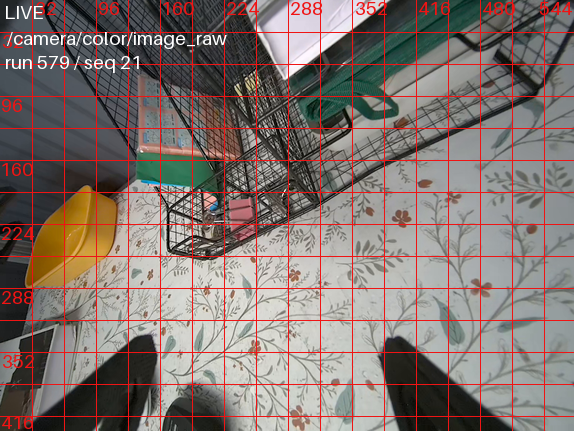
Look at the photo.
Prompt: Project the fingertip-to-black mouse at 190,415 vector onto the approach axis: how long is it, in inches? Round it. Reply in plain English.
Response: Around 3 in forward.

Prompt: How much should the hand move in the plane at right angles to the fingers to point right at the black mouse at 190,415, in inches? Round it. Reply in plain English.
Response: Slide 4 in to the left and 9 in down.

